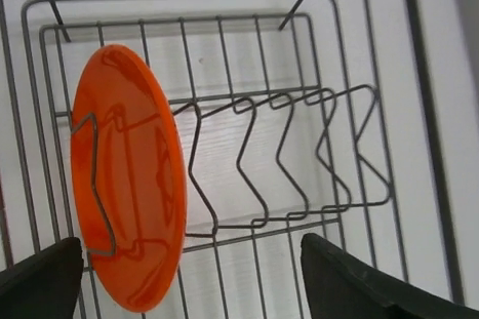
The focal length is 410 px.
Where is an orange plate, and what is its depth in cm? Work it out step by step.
Position in the image: (140, 184)
Edge pixels: (109, 45), (147, 310)
Apparent size = √((147 − 109)² + (310 − 45)²) = 268 px
True size ≈ 14.3 cm
Distance = focal length × true size ÷ apparent size = 410 × 14.3 ÷ 268 = 21.9 cm
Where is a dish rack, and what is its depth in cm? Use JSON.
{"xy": [290, 75], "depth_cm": 34.3}
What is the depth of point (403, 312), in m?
0.08
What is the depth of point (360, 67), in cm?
36.0
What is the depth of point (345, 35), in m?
0.36
